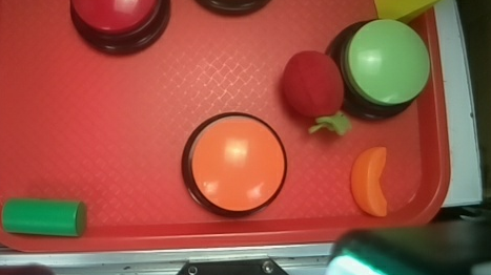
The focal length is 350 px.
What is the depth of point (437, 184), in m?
0.289
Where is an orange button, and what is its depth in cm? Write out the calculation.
Location: (238, 164)
Opposite edges: (182, 164), (286, 164)
Size in the image = 286 - 182 = 104 px
Physical size ~ 8.1 cm
Distance = focal length * physical size / size in the image = 350 * 8.1 / 104 = 27.3 cm
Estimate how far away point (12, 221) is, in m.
0.273
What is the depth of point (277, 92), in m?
0.303
